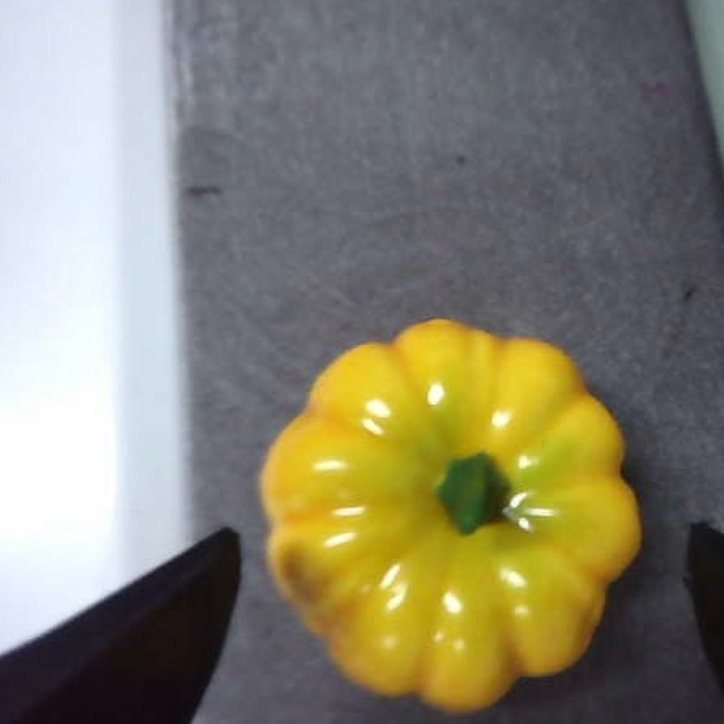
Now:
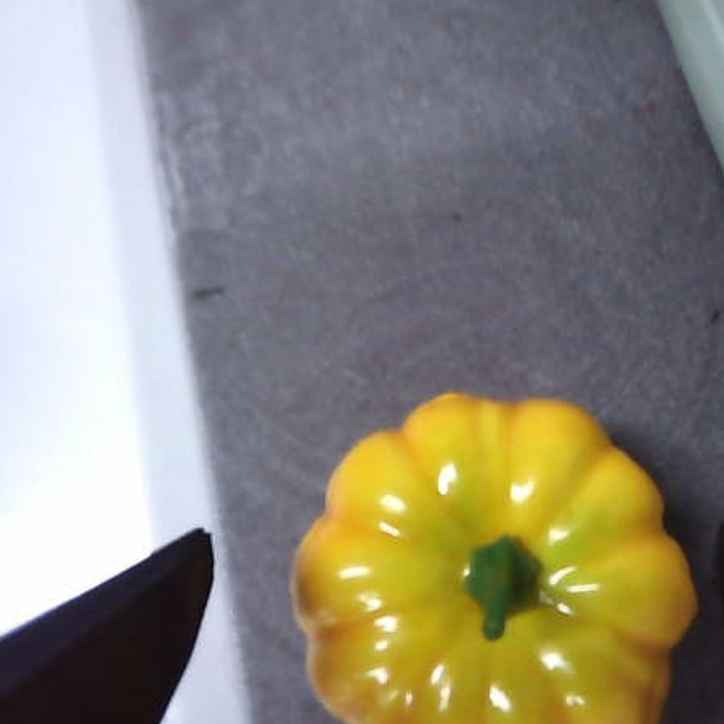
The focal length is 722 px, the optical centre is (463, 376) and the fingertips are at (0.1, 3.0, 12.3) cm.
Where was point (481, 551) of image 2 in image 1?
[458, 463]
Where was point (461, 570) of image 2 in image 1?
[436, 477]
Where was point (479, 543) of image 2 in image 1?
[456, 456]
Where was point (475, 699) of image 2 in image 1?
[431, 596]
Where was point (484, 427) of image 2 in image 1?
[475, 353]
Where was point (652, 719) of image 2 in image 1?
[584, 641]
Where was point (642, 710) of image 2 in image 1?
[579, 631]
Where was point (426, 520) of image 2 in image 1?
[410, 428]
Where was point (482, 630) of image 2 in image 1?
[453, 529]
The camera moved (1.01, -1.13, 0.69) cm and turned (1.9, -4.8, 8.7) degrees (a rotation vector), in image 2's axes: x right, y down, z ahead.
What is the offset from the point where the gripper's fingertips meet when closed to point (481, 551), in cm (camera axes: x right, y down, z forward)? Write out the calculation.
Same point in image 1: (458, 463)
Lens distortion: small
With the camera's turn undone = (458, 463) rotated by (-1.9, 4.8, -8.7) degrees = (534, 483)
Parallax in y = 483 - 551 = -68 px
Pixels from centre = 483 - 376 = 107 px
Depth = (focal length · move down - pixels from centre · move ahead) / parallax = (722 · (-1.13) - 107 · 0.69) / (-68) = (-815.86 - 73.83) / (-68) = -889.69 / (-68) = 13.1 cm
Right of the camera = (x - centre x) · depth / focal length = (481 - 463) · 13.1 / 722 = 0.3 cm
Down from the camera = (y - centre y) · depth / focal length = (551 - 376) · 13.1 / 722 = 3.2 cm
From the fingertips = (right, down, depth) - fingertips = (0.3, 3.2, 13.1) - (0.1, 3.0, 12.3) = (0.2, 0.2, 0.8) cm
If I closed now, would that point be between the fingertips? maybe
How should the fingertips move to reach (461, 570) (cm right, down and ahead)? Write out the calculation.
Same point in image 1: (436, 477)
Lens distortion: small
With the camera's turn undone = (436, 477) rotated by (-1.9, 4.8, -8.7) degrees = (514, 500)
Parallax in y = 500 - 570 = -70 px
Pixels from centre = 500 - 376 = 124 px
Depth = (focal length · move down - pixels from centre · move ahead) / parallax = (722 · (-1.13) - 124 · 0.69) / (-70) = (-815.86 - 85.56) / (-70) = -901.42 / (-70) = 12.9 cm
Right of the camera = (x - centre x) · depth / focal length = (461 - 463) · 12.9 / 722 = 0.0 cm
Down from the camera = (y - centre y) · depth / focal length = (570 - 376) · 12.9 / 722 = 3.5 cm
From the fingertips = (right, down, depth) - fingertips = (0.0, 3.5, 12.9) - (0.1, 3.0, 12.3) = (-0.1, 0.5, 0.6) cm
If I closed now, would that point be between the fingertips? yes
